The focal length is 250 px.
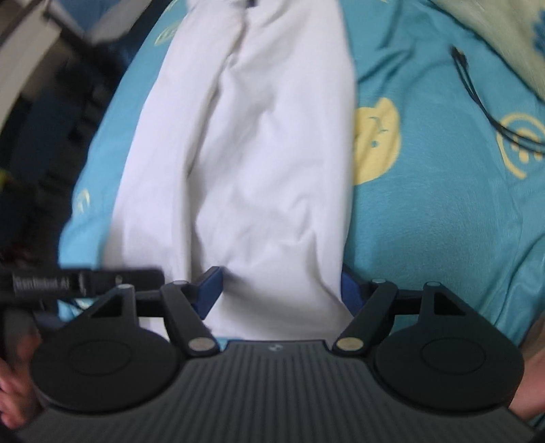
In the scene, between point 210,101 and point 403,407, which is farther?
point 210,101

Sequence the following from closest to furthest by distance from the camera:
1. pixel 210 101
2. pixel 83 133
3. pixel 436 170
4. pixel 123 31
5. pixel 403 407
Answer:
pixel 403 407 → pixel 436 170 → pixel 210 101 → pixel 123 31 → pixel 83 133

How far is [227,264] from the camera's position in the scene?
157 mm

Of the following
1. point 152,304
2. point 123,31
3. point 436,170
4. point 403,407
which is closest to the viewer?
point 403,407

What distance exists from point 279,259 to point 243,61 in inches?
7.68

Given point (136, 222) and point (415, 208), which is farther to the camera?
point (136, 222)

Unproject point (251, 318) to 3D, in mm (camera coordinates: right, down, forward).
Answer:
(-15, 66, 145)

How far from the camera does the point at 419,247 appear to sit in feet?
0.503

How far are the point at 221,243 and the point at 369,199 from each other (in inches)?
4.24

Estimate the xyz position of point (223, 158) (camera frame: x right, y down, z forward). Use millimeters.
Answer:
(-43, -44, 201)

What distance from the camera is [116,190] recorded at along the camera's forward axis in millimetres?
266

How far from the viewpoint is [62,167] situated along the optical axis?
3.207ft

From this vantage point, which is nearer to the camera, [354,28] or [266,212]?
[266,212]

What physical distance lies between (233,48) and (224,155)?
0.463 feet

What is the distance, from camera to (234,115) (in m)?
0.204

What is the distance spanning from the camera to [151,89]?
313mm

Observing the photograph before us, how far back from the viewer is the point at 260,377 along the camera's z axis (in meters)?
0.045

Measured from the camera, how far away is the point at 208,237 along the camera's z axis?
17.9 centimetres

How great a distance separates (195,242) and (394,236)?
5.84 inches

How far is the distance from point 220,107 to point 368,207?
0.151 metres

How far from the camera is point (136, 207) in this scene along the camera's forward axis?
8.94 inches

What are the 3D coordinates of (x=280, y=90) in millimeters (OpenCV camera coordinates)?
(4, -111, 212)

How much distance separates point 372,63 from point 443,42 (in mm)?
142
